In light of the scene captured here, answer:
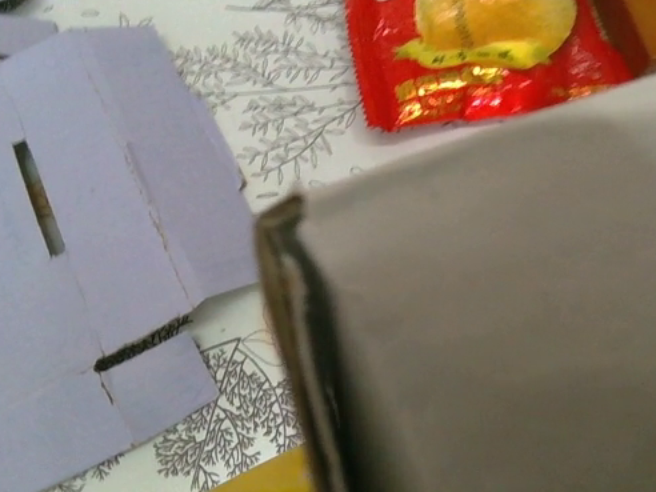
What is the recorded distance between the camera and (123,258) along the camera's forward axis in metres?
0.173

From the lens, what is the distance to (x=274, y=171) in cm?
19.8

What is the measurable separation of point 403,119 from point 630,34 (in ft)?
0.311

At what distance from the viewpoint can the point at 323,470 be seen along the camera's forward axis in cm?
7.7

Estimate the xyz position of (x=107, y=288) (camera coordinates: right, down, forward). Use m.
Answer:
(-0.070, 0.014, 0.169)

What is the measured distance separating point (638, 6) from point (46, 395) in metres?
0.248

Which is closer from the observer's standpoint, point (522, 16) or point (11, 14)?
point (522, 16)

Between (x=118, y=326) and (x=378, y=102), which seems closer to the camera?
(x=118, y=326)

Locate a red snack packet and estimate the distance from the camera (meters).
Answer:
(483,31), 0.198 meters

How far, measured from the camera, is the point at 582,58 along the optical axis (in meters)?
0.189

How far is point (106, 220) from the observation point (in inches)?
7.05

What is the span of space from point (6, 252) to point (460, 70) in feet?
0.556

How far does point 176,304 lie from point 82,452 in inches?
2.06

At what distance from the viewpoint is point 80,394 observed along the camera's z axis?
6.26 inches

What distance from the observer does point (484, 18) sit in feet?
0.657

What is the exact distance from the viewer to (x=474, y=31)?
0.200m

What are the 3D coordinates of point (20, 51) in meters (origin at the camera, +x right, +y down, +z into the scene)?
(-0.122, -0.077, 0.217)

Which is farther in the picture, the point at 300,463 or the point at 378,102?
the point at 378,102
